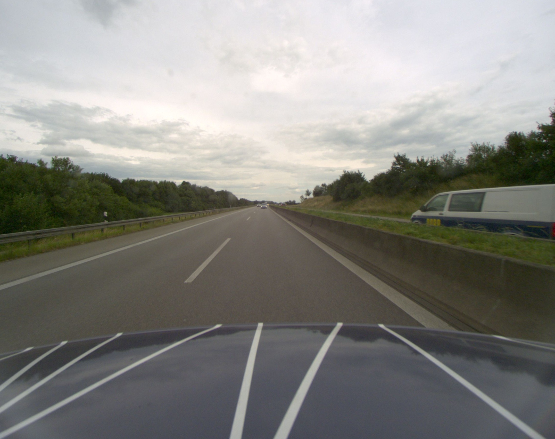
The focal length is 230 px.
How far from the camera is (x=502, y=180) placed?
24.9 metres

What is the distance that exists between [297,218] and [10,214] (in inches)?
1080

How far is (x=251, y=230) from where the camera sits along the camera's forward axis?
47.8ft

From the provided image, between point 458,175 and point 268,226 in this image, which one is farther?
point 458,175

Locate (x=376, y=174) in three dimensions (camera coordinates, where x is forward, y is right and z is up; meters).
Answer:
(47.83, 19.51, 9.06)

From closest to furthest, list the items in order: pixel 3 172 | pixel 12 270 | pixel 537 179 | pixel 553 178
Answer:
pixel 12 270 < pixel 553 178 < pixel 537 179 < pixel 3 172

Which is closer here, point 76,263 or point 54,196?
point 76,263

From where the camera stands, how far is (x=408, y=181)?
116 feet

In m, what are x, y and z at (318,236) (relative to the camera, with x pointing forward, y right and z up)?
(10.57, 1.75, -0.73)

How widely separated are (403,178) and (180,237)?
39611 mm

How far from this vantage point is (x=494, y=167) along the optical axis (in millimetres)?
25913

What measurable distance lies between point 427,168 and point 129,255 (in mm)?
38713

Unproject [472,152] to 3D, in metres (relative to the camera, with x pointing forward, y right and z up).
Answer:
(31.82, 25.03, 8.68)

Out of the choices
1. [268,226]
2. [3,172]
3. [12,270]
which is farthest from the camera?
[3,172]

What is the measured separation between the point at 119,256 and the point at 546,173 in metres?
29.4

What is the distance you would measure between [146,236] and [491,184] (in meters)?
32.7

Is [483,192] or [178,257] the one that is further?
[483,192]

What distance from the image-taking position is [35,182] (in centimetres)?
2845

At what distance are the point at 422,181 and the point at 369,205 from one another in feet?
38.7

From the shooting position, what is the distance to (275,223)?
18.7m

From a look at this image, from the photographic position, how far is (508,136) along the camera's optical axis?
2495 centimetres

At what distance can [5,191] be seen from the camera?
25.4 m

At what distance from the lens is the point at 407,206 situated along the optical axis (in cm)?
3489
